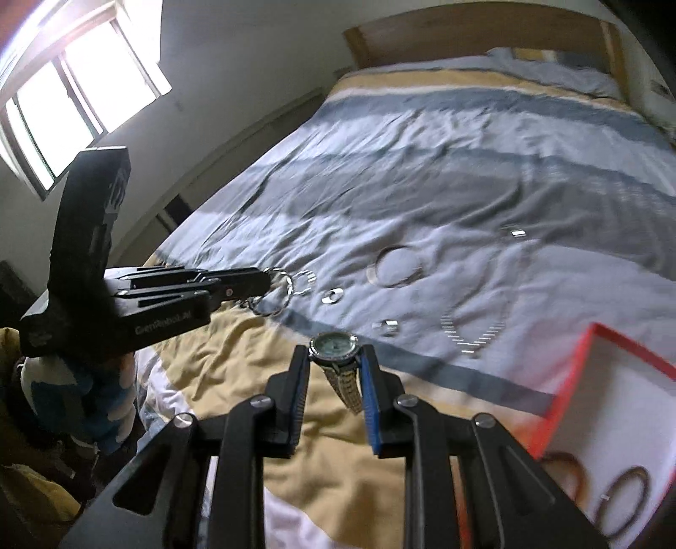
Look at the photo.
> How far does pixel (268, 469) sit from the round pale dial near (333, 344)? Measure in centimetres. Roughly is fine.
About 19 centimetres.
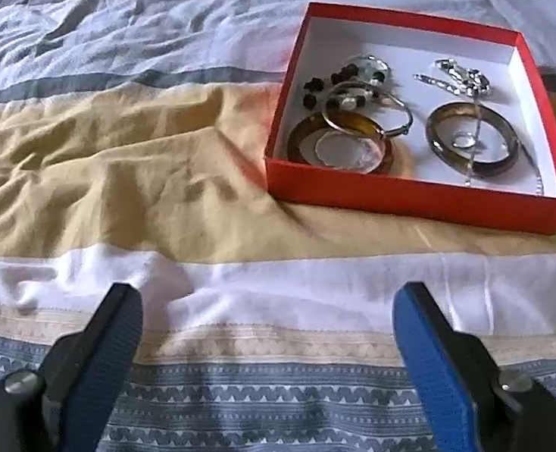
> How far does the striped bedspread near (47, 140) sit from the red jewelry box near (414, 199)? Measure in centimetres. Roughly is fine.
About 27 centimetres.
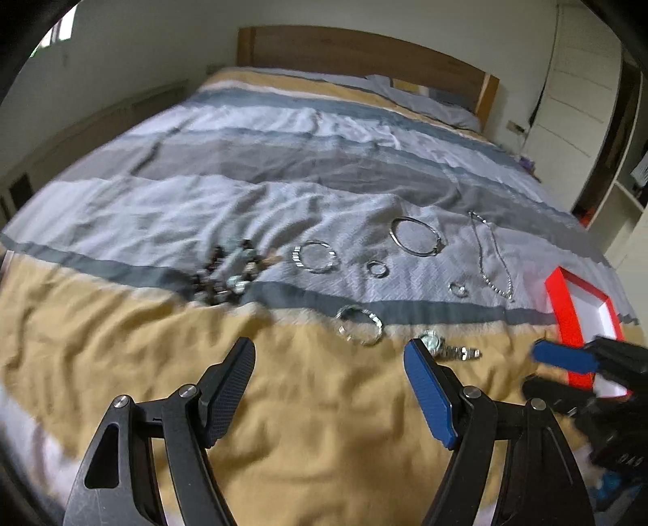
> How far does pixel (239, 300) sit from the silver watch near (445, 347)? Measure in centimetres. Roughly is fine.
About 18 centimetres.
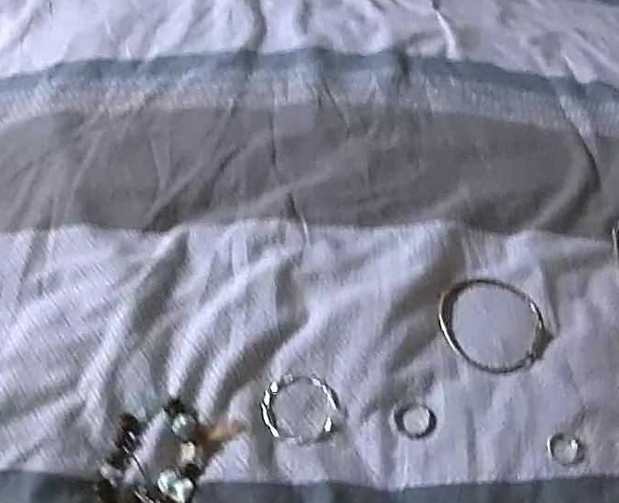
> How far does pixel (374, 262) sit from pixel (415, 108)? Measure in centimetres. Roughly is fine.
About 20 centimetres.
